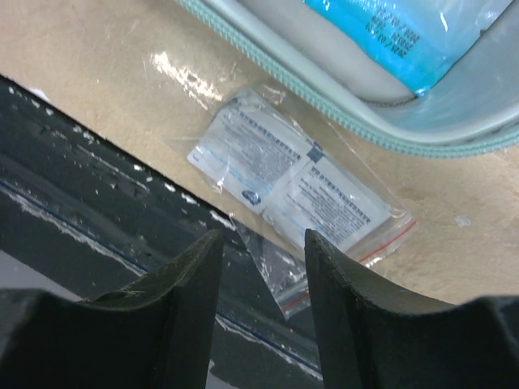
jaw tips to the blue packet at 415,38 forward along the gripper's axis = 2 inches
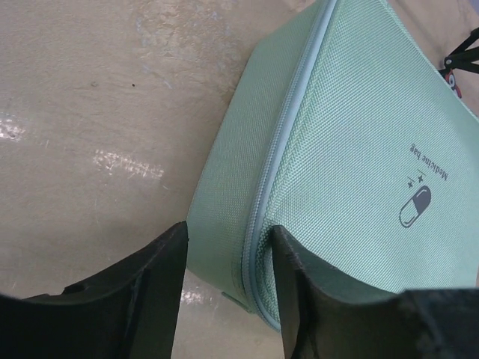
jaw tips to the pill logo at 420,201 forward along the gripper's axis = 2 inches
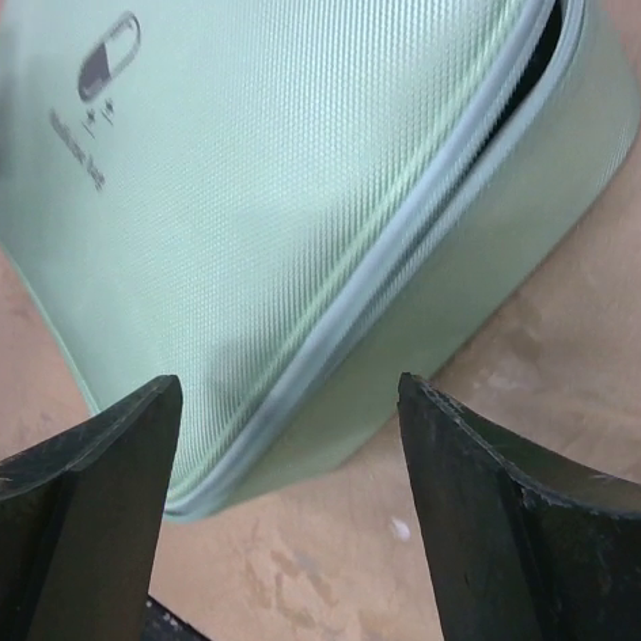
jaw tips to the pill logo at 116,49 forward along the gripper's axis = 4 inches
